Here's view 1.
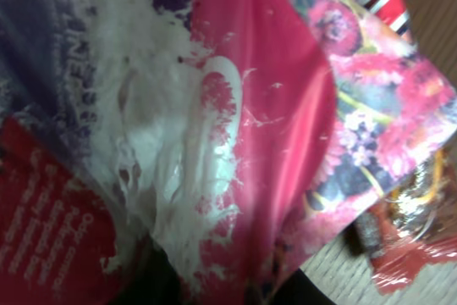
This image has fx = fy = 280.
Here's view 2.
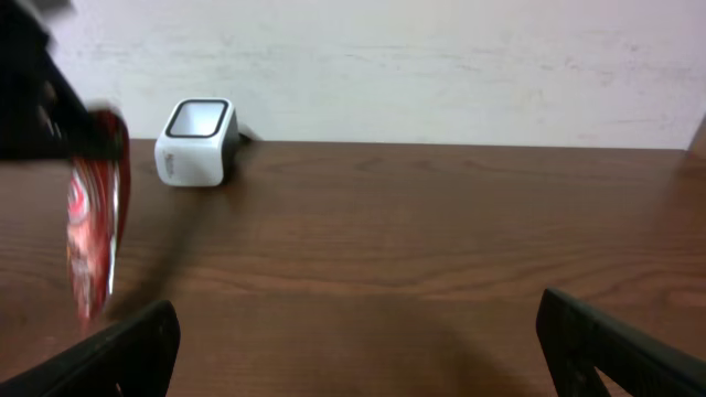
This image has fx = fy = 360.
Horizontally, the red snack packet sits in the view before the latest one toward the right.
